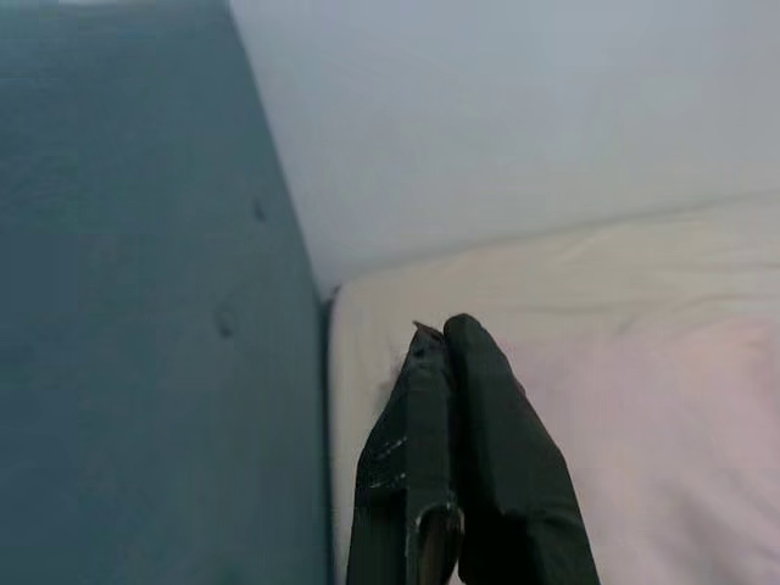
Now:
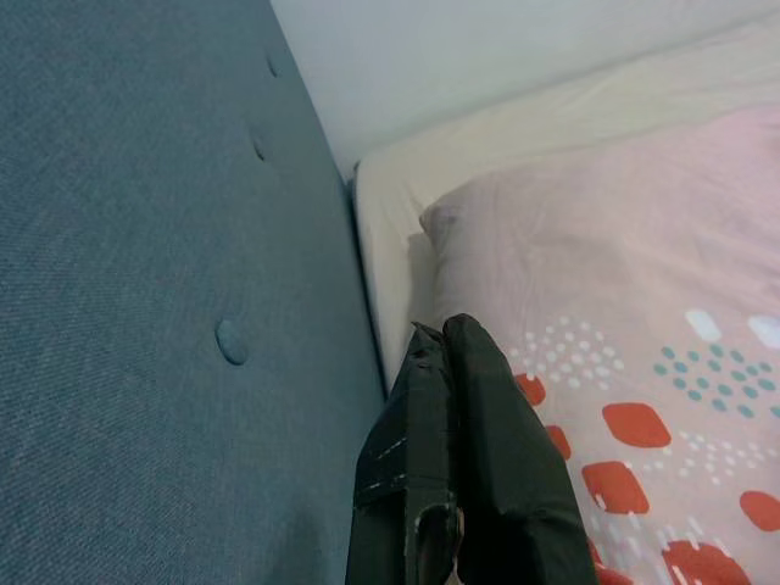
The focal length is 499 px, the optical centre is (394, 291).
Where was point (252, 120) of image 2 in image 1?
[221, 293]
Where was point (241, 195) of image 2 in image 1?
[185, 411]
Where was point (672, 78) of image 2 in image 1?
[652, 245]
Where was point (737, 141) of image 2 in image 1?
[720, 358]
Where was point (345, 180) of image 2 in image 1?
[323, 301]
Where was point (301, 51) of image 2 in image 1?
[294, 177]
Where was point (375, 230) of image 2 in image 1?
[346, 369]
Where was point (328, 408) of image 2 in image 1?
out of view
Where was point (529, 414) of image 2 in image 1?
on the gripper
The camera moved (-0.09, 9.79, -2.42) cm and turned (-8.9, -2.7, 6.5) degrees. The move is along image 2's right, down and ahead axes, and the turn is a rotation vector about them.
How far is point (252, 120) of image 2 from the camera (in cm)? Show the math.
In image 1: (221, 293)
Lens distortion: small
With the camera's turn undone = (221, 293) rotated by (8.9, 2.7, -6.5) degrees = (243, 234)
Parallax in y = 234 - 120 = 114 px
Pixels from centre = 234 - 291 = -57 px
Depth = (focal length · move down - pixels from centre · move ahead) / parallax = (499 · 9.79 - (-57) · (-2.42)) / 114 = (4885.21 - 137.94) / 114 = 4747.27 / 114 = 41.6 cm
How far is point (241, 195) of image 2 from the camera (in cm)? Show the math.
In image 1: (185, 411)
Lens distortion: small
With the camera's turn undone = (185, 411) rotated by (8.9, 2.7, -6.5) degrees = (227, 350)
Parallax in y = 350 - 195 = 155 px
Pixels from centre = 350 - 291 = 59 px
Depth = (focal length · move down - pixels from centre · move ahead) / parallax = (499 · 9.79 - 59 · (-2.42)) / 155 = (4885.21 - (-142.78)) / 155 = 5027.99 / 155 = 32.4 cm
